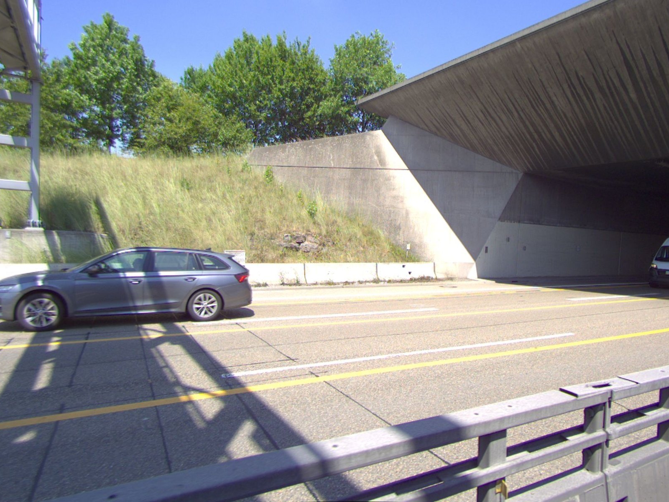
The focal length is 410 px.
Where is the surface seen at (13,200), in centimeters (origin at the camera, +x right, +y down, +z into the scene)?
(-1247, -190, 1663)

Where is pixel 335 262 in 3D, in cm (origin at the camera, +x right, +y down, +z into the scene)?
(6, 47, 1728)

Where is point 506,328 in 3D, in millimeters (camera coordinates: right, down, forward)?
(3451, 1496, 8123)

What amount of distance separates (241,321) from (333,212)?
14.6 m

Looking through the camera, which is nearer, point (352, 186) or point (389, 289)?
point (389, 289)

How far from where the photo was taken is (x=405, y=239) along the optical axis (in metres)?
22.2

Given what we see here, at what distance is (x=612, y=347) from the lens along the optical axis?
646cm

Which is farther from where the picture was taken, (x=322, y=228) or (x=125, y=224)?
(x=322, y=228)

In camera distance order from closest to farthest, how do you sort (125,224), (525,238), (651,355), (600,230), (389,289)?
1. (651,355)
2. (389,289)
3. (125,224)
4. (525,238)
5. (600,230)

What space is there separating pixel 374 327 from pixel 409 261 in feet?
38.3

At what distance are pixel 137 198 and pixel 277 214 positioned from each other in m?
6.41

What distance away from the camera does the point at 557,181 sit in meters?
24.4

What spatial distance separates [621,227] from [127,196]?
3121cm

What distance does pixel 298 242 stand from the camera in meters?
20.4

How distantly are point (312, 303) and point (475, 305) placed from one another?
4.47 m

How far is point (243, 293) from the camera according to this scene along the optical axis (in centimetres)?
877

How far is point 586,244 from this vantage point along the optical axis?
26341 mm

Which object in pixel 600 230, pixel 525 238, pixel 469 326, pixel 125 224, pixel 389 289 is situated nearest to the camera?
pixel 469 326

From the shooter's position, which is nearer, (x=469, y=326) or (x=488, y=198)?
(x=469, y=326)

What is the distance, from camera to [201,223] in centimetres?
1939

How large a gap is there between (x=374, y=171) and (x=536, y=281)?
10.5m

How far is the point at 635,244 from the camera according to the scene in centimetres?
2939

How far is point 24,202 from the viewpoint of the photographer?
15.6 metres
